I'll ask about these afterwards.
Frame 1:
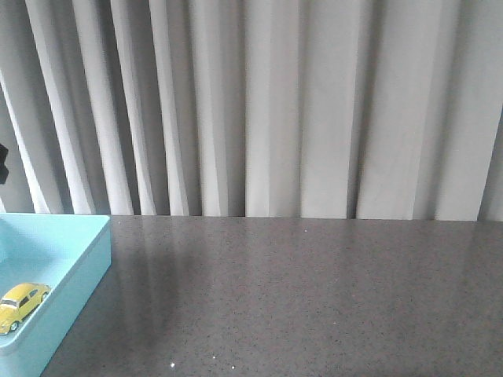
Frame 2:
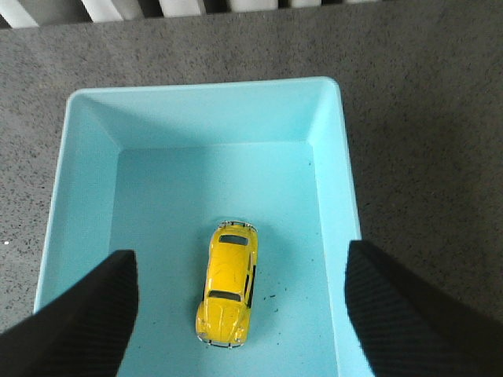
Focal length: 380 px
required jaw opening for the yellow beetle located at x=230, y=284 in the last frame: 4.3 cm
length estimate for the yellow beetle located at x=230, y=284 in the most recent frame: 11.4 cm
